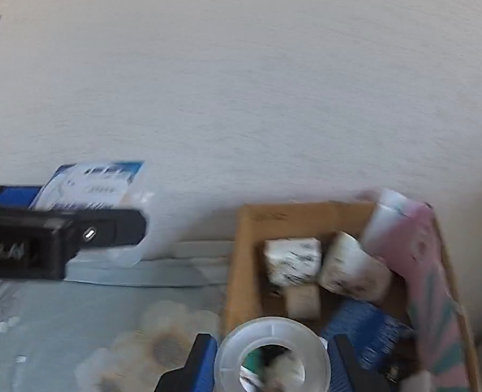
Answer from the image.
Q1. What distance separates the spot at (340, 366) from the camera?
A1. approx. 8.7 centimeters

Q2. Quick one: depth of the pale blue flowered cloth at (55, 323)?
A2. approx. 35.5 centimeters

Q3. The spot at (104, 59) further away than the spot at (425, 166)? (Y/N)
A3. N

Q4. Straight-line distance, the pale blue flowered cloth at (55, 323) to the pink patterned carton at (420, 248)?
A4. approx. 43.2 centimeters

